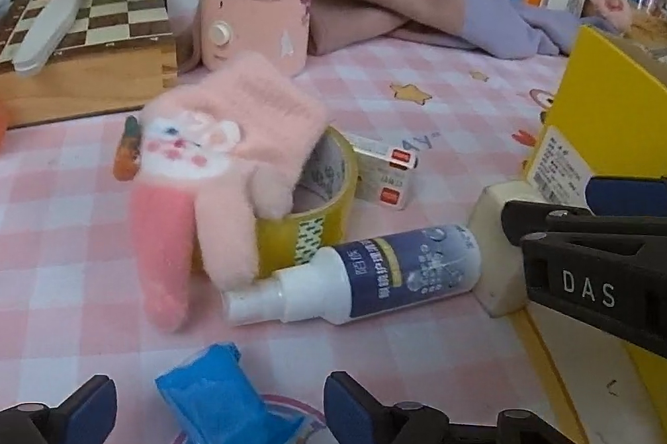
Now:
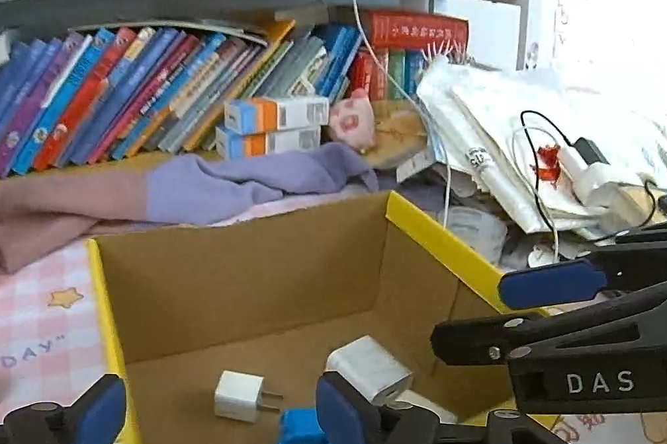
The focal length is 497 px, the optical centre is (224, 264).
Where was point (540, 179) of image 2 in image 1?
out of view
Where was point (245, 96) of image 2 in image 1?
out of view
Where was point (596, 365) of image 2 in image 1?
on the gripper
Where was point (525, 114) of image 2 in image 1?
out of view
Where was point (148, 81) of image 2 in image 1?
out of view
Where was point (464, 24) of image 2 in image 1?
out of view
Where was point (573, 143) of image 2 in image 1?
out of view
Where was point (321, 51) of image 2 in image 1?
out of view
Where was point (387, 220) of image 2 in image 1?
out of view
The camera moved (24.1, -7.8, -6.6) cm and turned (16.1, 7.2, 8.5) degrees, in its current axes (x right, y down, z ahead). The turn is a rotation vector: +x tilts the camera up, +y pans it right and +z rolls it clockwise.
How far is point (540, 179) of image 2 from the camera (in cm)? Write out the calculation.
Match in image 1: out of view, so can't triangulate
Depth ≈ 49.8 cm
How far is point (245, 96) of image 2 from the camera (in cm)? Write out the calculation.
Match in image 1: out of view, so can't triangulate
Depth ≈ 68.6 cm
